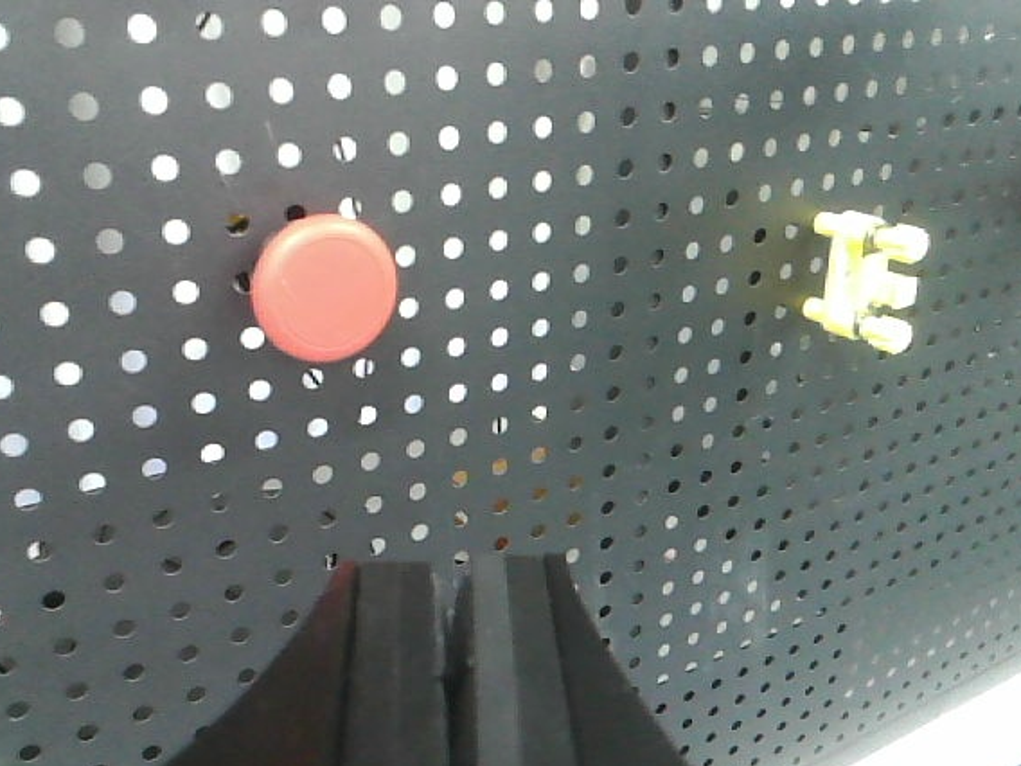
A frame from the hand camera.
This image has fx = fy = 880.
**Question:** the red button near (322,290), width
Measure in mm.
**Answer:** 39 mm

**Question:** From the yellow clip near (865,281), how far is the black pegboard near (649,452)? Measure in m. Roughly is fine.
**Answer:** 0.09 m

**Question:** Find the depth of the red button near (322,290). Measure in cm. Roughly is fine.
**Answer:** 23 cm

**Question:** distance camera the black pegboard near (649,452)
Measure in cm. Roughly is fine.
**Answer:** 33 cm

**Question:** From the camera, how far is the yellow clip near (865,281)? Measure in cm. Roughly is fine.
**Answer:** 31 cm

